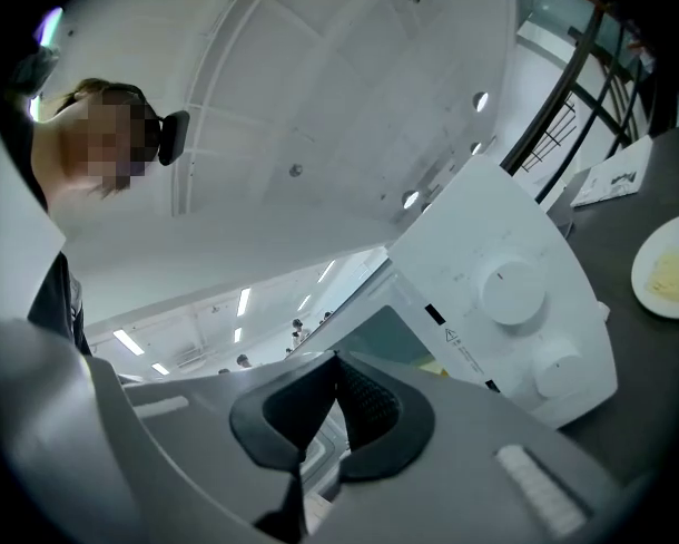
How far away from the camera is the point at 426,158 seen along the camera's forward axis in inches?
159.74

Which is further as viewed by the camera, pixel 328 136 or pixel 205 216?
pixel 328 136

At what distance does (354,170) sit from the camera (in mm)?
3276

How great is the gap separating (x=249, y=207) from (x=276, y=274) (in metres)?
1.244

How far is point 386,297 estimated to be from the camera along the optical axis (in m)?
0.169

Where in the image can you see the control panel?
(512,295)

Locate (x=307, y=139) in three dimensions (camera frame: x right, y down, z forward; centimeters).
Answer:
(-51.5, -212.3, 228.2)

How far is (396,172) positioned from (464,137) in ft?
9.373

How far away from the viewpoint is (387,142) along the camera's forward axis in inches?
120.91

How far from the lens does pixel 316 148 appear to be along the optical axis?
2.488m

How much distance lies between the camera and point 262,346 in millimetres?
5154

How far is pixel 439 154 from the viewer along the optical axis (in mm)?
4103

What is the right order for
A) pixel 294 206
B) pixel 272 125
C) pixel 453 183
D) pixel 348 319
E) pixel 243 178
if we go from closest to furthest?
pixel 453 183, pixel 348 319, pixel 272 125, pixel 243 178, pixel 294 206

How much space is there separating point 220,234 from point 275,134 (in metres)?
1.630

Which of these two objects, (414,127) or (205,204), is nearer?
(205,204)

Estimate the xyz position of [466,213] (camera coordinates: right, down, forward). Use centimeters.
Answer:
(8.2, -3.8, 8.9)

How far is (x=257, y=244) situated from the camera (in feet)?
7.354

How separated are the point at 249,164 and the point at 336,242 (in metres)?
2.050
